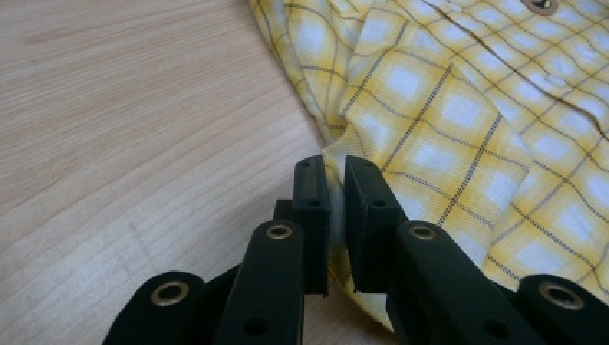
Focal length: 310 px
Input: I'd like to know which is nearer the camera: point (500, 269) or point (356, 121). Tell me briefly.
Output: Point (500, 269) sits closer.
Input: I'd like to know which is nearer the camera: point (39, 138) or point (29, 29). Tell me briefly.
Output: Point (39, 138) sits closer.
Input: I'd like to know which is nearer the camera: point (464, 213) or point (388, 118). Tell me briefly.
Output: Point (464, 213) sits closer.
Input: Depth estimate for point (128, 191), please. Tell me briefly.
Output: That's 127 mm.
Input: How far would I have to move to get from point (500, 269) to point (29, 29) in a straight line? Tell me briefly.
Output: My estimate is 252 mm.
